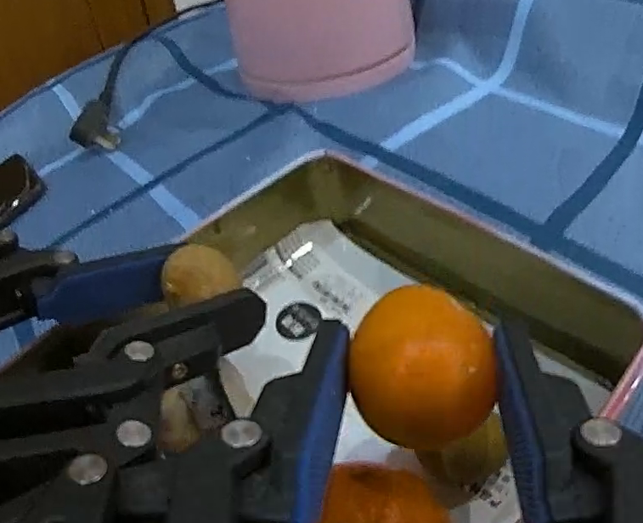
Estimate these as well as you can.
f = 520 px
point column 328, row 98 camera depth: 33.8 cm
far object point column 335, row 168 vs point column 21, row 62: point column 21, row 62
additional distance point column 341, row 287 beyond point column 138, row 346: 9.7 cm
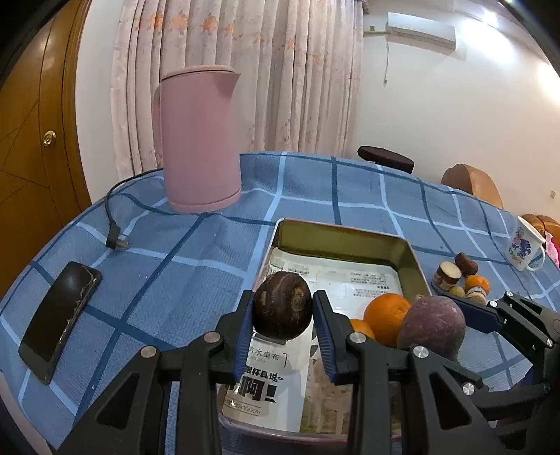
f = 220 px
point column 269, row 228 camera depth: 29.1 cm
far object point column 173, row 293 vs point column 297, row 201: point column 297, row 201
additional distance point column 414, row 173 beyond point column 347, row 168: 174.1 cm
